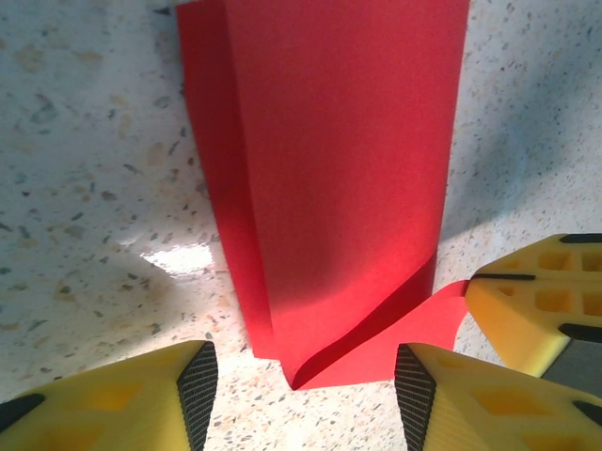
[request] I need to point straight at the red sheet at (321, 102). How much left/right, how much up/down? Reply in plain English.
[reply] 0.3 cm right and 5.8 cm up should do it.
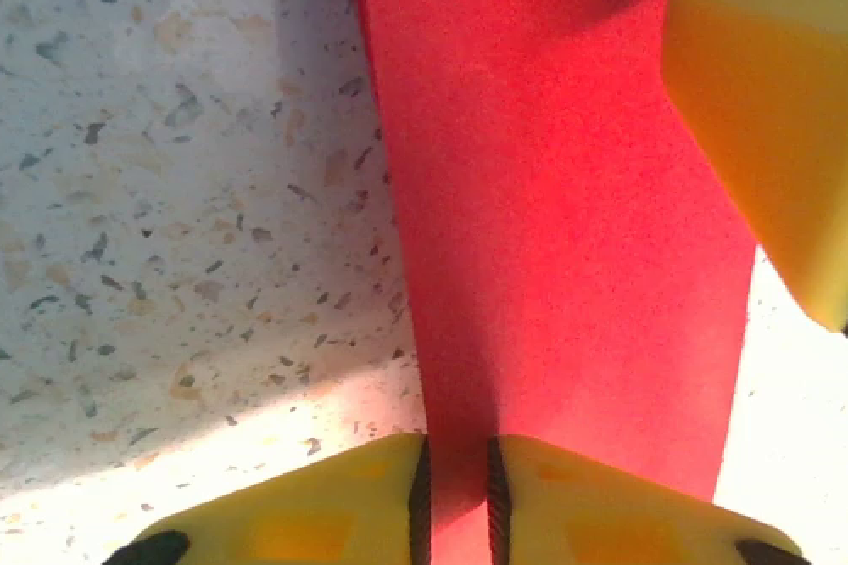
[request] I need to point straight at the red paper at (579, 248). How much left/right, how much up/down? Reply in plain English.
[reply] 2.0 cm right and 1.7 cm up should do it.
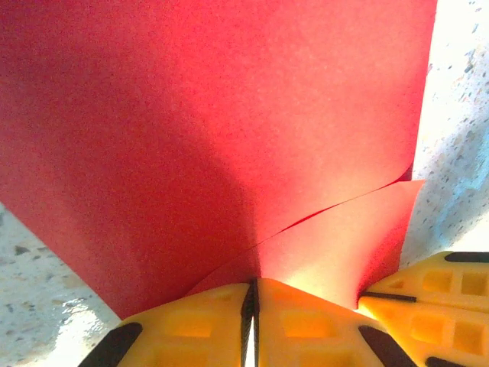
[request] I need to point straight at the red paper at (331, 255). How much left/right, how much up/down? Reply in plain English.
[reply] 2.9 cm right and 0.4 cm up should do it.
